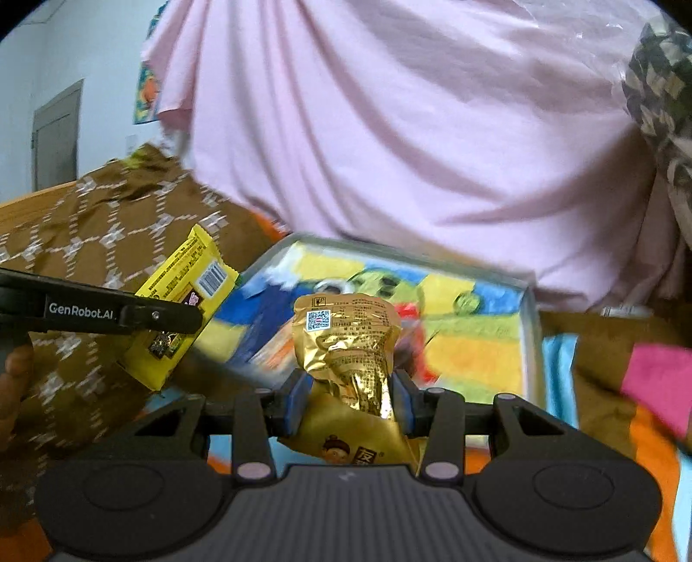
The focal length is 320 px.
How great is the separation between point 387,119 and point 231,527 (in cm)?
45.5

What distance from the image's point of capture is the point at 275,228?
0.462 meters

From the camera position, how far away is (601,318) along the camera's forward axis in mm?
292

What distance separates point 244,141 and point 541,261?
1.572 feet

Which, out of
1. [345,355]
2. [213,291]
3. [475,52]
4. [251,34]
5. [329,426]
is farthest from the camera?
[251,34]

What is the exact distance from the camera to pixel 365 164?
1.361 feet

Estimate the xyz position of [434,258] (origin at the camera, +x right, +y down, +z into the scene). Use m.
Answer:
(0.114, -0.055, 0.414)

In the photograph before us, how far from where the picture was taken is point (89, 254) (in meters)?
0.316

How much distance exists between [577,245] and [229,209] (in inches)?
18.82

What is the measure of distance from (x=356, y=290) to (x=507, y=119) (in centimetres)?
31.8

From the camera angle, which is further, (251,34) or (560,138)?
(251,34)

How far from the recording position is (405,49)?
347mm

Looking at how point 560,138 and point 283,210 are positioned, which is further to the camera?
point 283,210

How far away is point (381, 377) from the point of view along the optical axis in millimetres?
133

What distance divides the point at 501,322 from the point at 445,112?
28.8cm

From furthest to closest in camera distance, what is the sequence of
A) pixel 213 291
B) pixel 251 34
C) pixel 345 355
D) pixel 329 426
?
pixel 251 34
pixel 213 291
pixel 345 355
pixel 329 426

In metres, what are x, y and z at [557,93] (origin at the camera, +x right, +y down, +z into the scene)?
(0.287, -0.285, 0.302)

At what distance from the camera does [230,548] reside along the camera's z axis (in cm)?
3.4

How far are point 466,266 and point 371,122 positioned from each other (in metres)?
0.241

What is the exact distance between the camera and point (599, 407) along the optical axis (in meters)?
0.209

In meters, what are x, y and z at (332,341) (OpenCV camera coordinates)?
(-0.007, 0.019, 0.148)

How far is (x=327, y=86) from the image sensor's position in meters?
0.410

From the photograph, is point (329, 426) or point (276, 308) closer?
point (329, 426)
